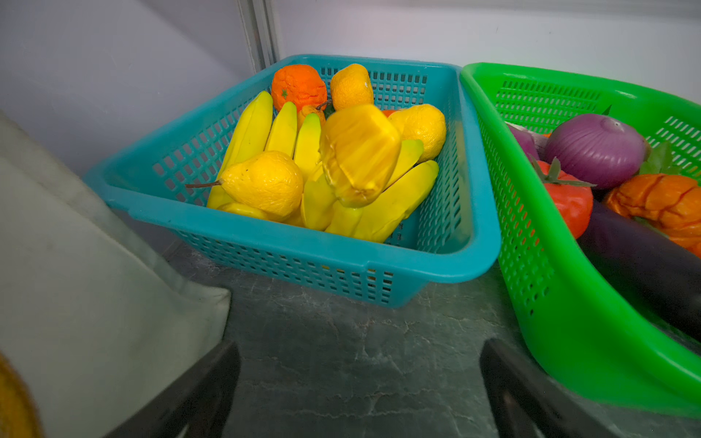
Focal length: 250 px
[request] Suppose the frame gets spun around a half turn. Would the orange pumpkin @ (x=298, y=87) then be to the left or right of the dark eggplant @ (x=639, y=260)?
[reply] Right.
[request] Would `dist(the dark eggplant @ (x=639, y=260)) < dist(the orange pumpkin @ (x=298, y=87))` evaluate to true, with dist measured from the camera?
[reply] Yes.
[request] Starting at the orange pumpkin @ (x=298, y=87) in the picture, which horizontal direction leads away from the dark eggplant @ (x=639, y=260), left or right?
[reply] Left.
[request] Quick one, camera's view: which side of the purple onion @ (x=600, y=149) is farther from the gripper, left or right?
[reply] Right.
